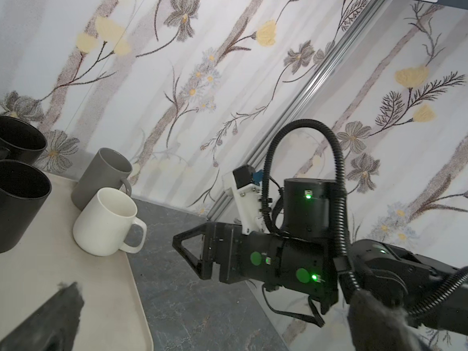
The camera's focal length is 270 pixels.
Is the end effector's horizontal position to the right of the white mug? (yes/no) -> Yes
Is 60 cm forward too far, in the sense that the gripper's fingertips would go past the white mug? (yes/no) -> Yes
